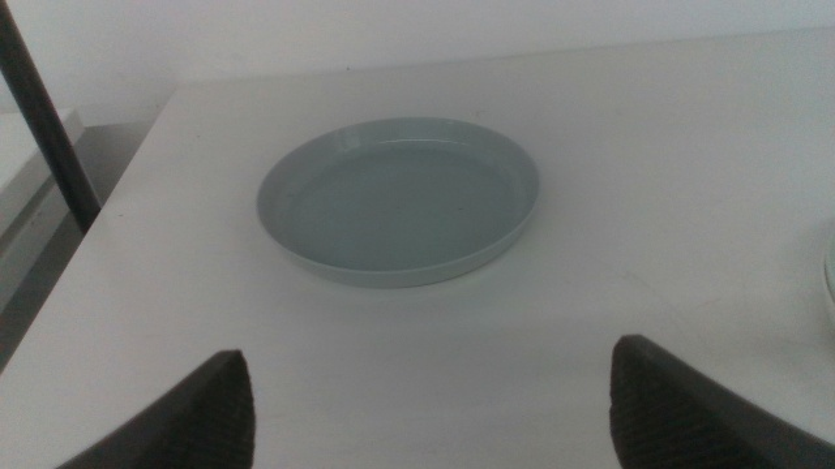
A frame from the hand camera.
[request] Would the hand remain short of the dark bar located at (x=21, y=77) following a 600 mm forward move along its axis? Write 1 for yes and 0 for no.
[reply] 0
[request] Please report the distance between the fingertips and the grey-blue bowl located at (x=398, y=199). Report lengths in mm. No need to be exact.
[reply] 293 mm
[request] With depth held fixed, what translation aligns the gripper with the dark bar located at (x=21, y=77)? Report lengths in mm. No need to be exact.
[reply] Left: 249 mm / up: 32 mm
